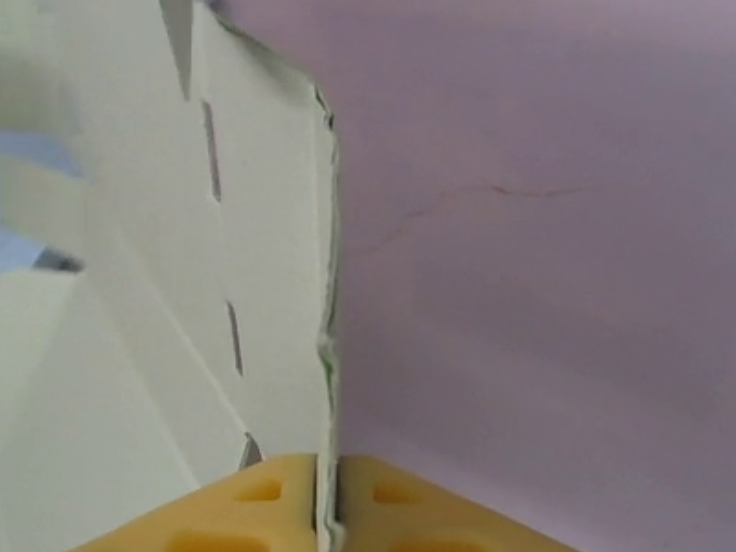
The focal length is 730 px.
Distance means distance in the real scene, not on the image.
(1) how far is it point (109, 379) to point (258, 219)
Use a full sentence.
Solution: The distance from point (109, 379) to point (258, 219) is 18.9cm.
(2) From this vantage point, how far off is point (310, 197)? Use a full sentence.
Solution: In camera coordinates, point (310, 197) has a depth of 9.6cm.
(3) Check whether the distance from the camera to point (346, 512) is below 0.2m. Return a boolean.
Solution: True
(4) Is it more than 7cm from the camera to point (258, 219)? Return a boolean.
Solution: True
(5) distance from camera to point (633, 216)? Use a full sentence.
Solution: From the viewpoint of this photo, point (633, 216) is 31.9cm away.
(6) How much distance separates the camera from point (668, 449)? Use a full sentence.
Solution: Point (668, 449) lies at roughly 26.4cm from the camera.
